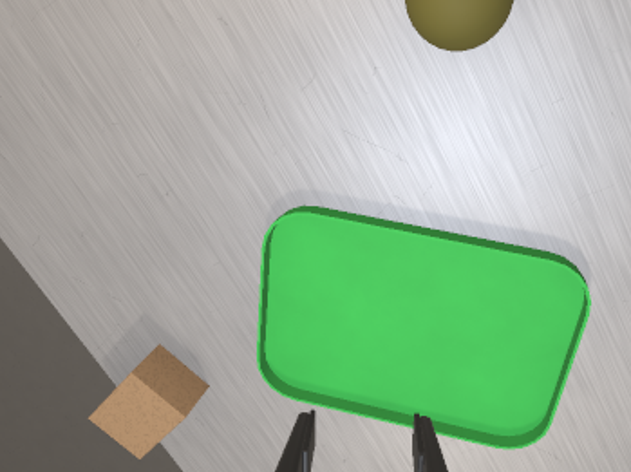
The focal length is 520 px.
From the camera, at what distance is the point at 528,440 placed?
17.23 inches

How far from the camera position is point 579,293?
38.6 cm

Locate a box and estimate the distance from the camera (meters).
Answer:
(149,402), 0.503 meters

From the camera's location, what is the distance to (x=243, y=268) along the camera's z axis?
0.47 meters

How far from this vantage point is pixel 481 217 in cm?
39.1

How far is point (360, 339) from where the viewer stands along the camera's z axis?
0.46 m

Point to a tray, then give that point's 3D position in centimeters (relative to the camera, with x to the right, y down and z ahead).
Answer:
[418,324], at (9.2, 7.7, 43.9)

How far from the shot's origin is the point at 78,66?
44.7 cm

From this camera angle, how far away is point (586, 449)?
0.44 m

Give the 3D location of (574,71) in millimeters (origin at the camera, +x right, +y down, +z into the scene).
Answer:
(178, -112, 333)

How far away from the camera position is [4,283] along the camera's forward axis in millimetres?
1892
